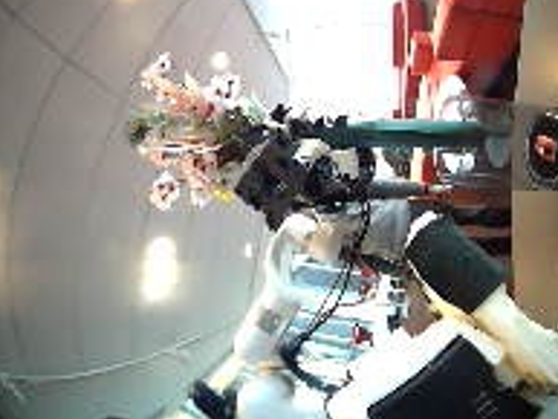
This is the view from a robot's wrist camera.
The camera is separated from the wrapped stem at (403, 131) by 0.219 m.
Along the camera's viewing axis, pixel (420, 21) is 2.410 m out.
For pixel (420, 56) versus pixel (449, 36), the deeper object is pixel (420, 56).
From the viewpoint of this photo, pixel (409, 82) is 3.017 m away.
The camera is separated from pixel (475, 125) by 0.179 m.
